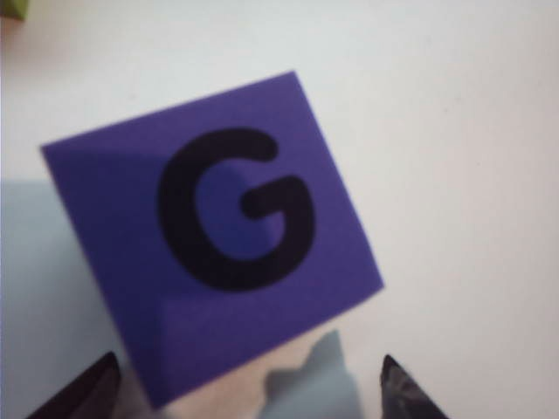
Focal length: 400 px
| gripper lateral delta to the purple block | Left by 0.005 meters |
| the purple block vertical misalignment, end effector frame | Up by 0.044 meters |
